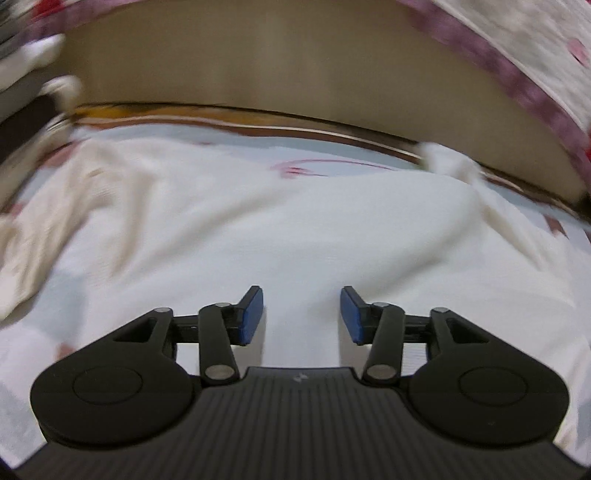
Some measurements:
What's the depth of the surface at <419, 44> in this frame (cm)? -> 25.5 cm
What is the true 3D distance from the surface at <442, 32> to the surface at <262, 207> (cm)? -> 31.8 cm
The surface at <220, 344> — depth (cm)? -> 7.7 cm
Given the surface at <472, 300> and the surface at <399, 88>, return the one closer to the camera. -> The surface at <472, 300>
Length of the straight line joining the surface at <399, 88> and the surface at <472, 300> (cm)? -> 28.7 cm
depth from camera for the surface at <442, 32>
Report lengths in cm. -> 23.0 cm
is the surface at <325, 51> behind the surface at <262, 207> depth-wise -> Yes
